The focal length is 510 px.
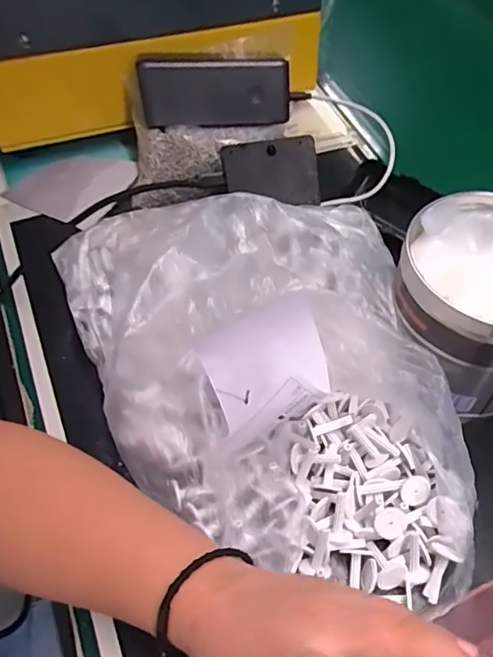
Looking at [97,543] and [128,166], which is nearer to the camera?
[97,543]

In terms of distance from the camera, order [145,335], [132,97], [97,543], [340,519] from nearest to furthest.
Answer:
[97,543], [340,519], [145,335], [132,97]

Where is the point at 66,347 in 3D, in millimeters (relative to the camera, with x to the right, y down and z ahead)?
(-142, 21, 436)

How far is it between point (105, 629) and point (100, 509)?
7.3 centimetres

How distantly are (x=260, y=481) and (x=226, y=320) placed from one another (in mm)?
102

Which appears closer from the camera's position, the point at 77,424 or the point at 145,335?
the point at 145,335

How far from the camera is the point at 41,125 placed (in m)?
0.549

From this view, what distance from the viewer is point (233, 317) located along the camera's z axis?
0.308m

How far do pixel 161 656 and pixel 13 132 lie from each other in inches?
19.00

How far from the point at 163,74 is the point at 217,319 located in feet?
0.907

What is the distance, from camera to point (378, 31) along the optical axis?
1.172m

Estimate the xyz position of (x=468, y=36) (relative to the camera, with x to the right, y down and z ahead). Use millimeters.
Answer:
(467, -588, 1136)

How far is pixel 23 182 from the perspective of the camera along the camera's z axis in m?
0.558

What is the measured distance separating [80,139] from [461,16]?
919 millimetres

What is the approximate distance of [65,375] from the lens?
0.422m

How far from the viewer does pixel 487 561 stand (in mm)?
293

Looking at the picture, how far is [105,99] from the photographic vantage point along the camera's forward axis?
0.546 m

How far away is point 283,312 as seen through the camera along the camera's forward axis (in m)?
0.307

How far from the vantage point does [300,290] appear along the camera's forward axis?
0.303 meters

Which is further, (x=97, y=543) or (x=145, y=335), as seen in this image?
(x=145, y=335)

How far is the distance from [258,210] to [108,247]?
0.374 ft

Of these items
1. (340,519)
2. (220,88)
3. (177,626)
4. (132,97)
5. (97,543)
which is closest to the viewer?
(177,626)

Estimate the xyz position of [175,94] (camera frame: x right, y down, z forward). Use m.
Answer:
(-0.056, -0.194, 0.500)
